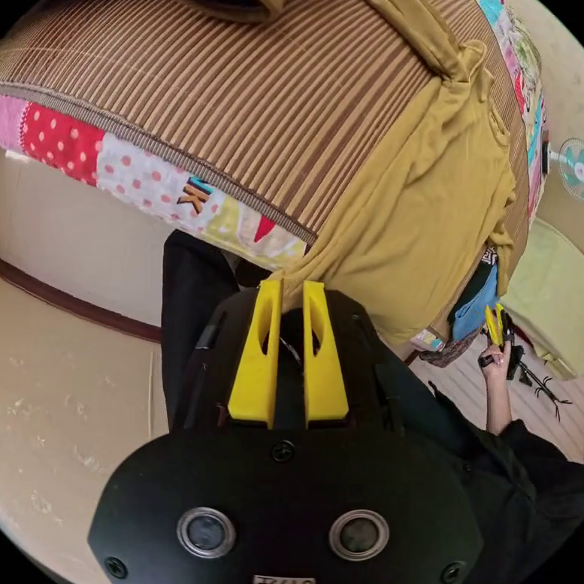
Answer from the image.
Question: Which is farther from the spot the photo was taken from, pixel 228,123 or pixel 302,250? Return JSON.
Answer: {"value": "pixel 302,250"}

Question: Is pixel 307,179 less than 20in out from the lens? Return JSON.
Answer: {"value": true}

Question: Would you say pixel 343,108 lies more than 20in from where the camera is? Return JSON.
Answer: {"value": false}

